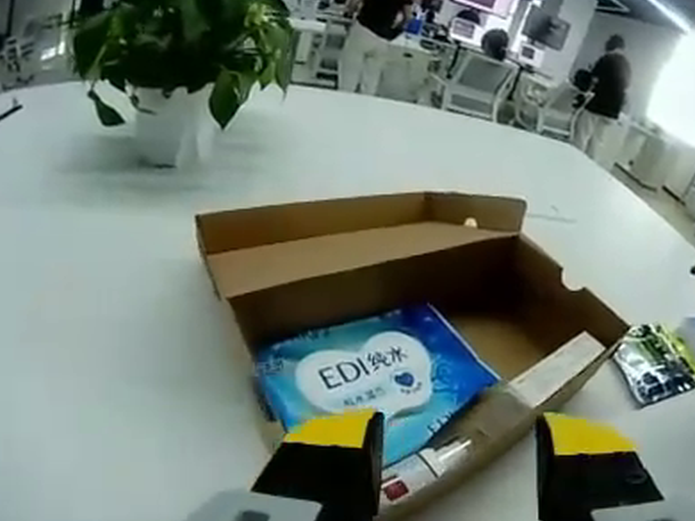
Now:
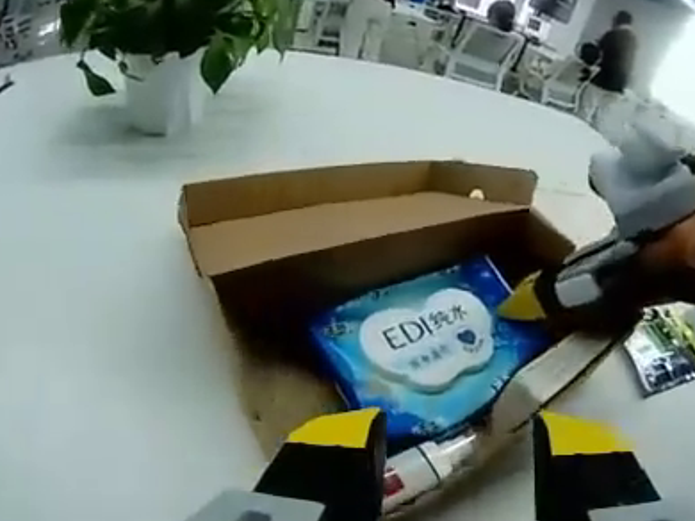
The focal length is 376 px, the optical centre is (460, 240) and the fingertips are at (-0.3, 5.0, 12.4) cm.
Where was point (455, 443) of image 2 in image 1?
[451, 449]
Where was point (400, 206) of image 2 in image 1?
[400, 234]
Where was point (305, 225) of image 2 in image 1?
[314, 252]
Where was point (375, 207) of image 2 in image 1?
[378, 236]
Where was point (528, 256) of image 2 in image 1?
[517, 279]
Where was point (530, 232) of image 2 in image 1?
[519, 257]
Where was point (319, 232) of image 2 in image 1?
[327, 258]
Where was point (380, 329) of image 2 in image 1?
[380, 349]
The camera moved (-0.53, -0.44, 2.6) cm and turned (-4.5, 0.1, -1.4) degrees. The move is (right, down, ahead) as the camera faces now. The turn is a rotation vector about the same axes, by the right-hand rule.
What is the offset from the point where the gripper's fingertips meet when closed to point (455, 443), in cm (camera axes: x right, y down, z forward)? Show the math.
Same point in image 1: (451, 449)
Lens distortion: too large to triangulate
Estimated depth ≈ 21.7 cm
Right of the camera ≈ -0.4 cm
Down from the camera ≈ 13.0 cm
From the fingertips = (right, down, depth) - fingertips = (-0.4, 13.0, 21.7) - (-0.3, 5.0, 12.4) = (-0.1, 8.0, 9.3) cm
Between the fingers? no
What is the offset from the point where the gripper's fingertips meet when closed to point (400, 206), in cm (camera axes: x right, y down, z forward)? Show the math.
Same point in image 1: (400, 234)
Lens distortion: small
With the camera's turn undone = (400, 234) rotated by (4.5, -0.1, 1.4) degrees = (400, 203)
Disparity in y = 203 - 206 = -3 px, too small to triangulate
Estimated depth ≈ 36.1 cm
Right of the camera = (x - centre x) × depth / focal length = (400 - 460) × 36.1 / 376 = -5.8 cm
Down from the camera = (y - centre y) × depth / focal length = (206 - 240) × 36.1 / 376 = -3.3 cm
From the fingertips = (right, down, depth) - fingertips = (-5.8, -3.3, 36.1) - (-0.3, 5.0, 12.4) = (-5.5, -8.3, 23.7) cm
Between the fingers? no
